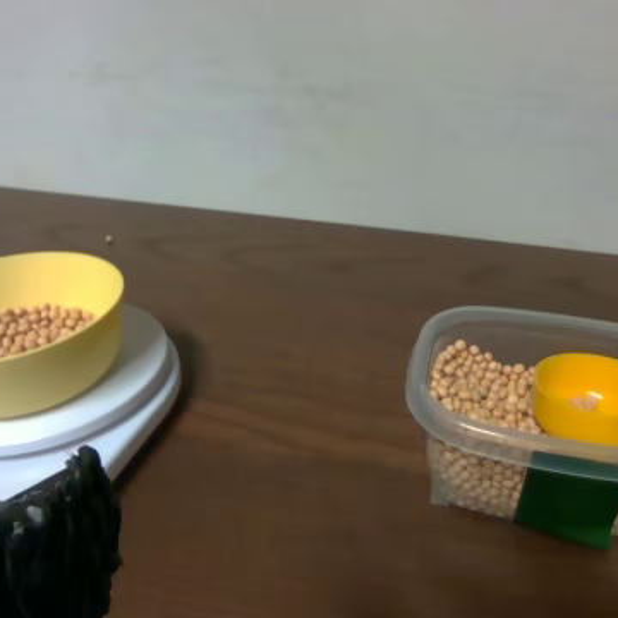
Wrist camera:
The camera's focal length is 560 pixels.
[request] distance left right from fingers to the beans at (x=479, y=387)? (in cm)
[reply] right by 5.7 centimetres
[request] The pale-yellow bowl at (x=16, y=373): nearer than 30 centimetres to the end effector's fingertips?
[reply] yes
[request] In this image, how far are the gripper's fingertips from the yellow scoop at (x=601, y=399)? (in cm)
[reply] 23.4 centimetres
[request] By how much should the gripper move forward to bring its tips level with the beans at (x=479, y=387)? (in cm)
[reply] 20.2 centimetres
